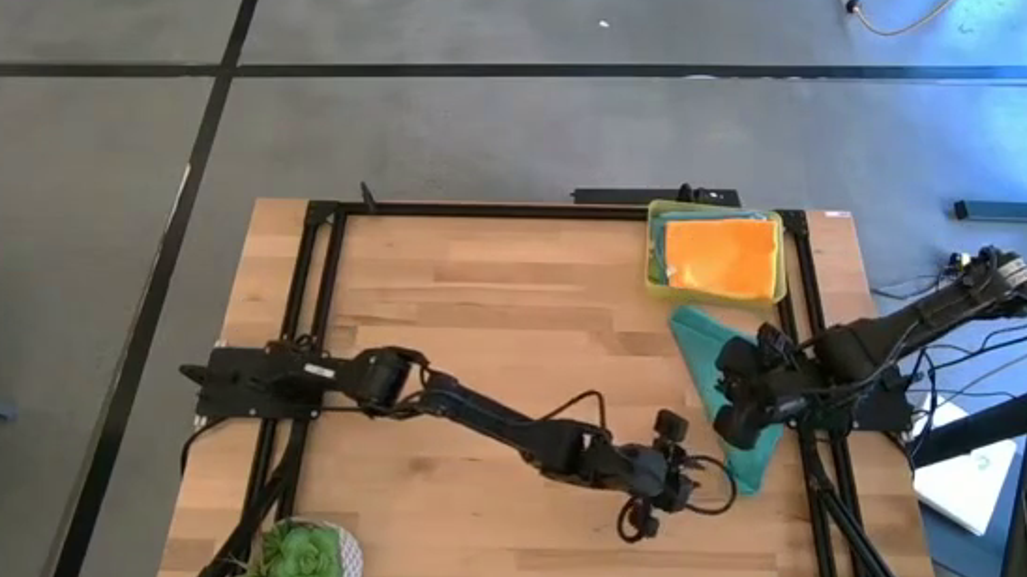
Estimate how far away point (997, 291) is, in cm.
68.6
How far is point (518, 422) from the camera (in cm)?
77.1
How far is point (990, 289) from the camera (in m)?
0.69
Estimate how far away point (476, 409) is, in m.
0.75
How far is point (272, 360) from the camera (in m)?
0.91
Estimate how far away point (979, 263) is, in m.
0.74
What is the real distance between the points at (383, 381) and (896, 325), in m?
0.62
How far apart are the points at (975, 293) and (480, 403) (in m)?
0.60
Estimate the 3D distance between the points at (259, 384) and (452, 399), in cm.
36.6
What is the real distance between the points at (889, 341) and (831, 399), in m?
0.09
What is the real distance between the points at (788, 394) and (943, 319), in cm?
19.8
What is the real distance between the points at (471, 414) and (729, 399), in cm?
37.5
